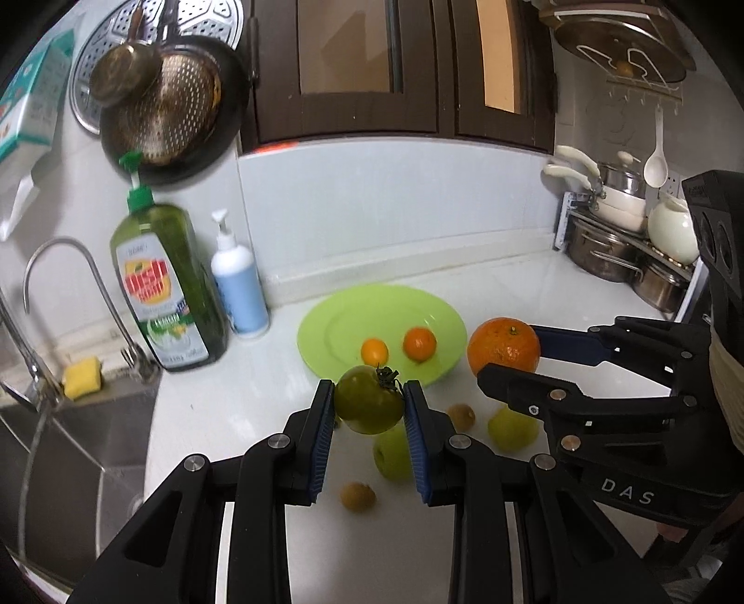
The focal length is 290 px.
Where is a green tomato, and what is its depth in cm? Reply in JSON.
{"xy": [368, 399], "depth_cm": 10.3}
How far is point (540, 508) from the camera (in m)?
0.05
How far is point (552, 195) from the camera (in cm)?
56.9
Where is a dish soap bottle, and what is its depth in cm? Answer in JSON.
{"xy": [233, 263], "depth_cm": 32.6}
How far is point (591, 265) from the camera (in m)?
0.52
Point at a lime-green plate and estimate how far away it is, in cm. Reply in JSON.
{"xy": [331, 334], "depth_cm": 38.7}
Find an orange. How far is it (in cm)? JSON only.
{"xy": [502, 340], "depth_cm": 13.4}
